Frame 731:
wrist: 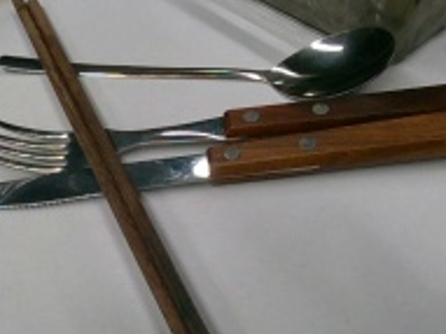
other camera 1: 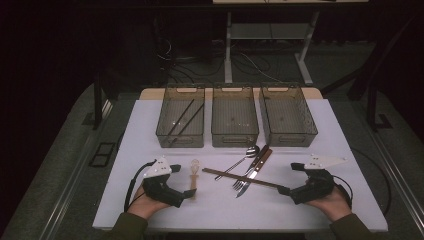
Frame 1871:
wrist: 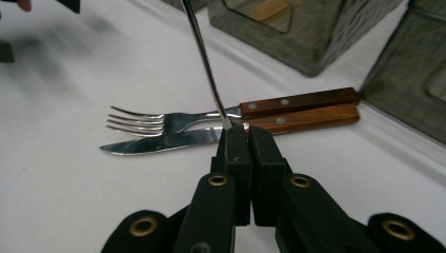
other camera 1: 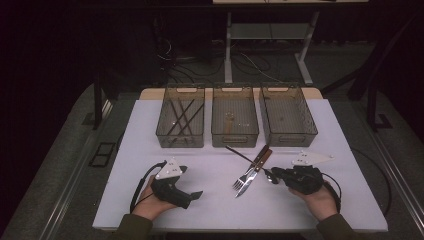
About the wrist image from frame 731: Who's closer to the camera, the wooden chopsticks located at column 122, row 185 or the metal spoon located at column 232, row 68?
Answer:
That's the wooden chopsticks.
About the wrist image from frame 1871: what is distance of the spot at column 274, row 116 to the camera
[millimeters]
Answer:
I'd say 175 millimeters.
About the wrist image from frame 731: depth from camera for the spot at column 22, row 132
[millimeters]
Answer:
Depth: 213 millimeters.
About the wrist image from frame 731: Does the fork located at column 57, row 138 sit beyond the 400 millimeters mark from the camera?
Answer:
no
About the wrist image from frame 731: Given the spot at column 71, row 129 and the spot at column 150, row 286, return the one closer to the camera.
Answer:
The spot at column 150, row 286, by the look of it.
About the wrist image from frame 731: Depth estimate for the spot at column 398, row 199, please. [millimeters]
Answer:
The spot at column 398, row 199 sits about 183 millimeters away.
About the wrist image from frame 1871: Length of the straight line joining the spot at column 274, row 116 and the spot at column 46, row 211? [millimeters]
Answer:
Around 176 millimeters, point to point.
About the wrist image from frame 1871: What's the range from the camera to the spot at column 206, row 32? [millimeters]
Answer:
Roughly 267 millimeters from the viewpoint.
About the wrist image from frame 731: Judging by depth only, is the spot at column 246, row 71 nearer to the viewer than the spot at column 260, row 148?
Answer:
no
